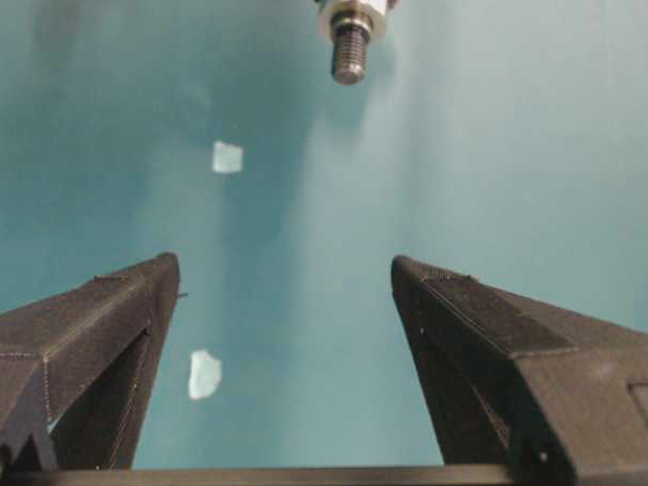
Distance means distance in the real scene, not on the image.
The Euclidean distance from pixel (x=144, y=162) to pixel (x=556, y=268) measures 6.5 inches.
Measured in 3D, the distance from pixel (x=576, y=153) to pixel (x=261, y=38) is 5.7 inches.
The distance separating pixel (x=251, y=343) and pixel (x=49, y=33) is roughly 5.8 inches.
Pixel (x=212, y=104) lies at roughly 10.6 inches from the camera.
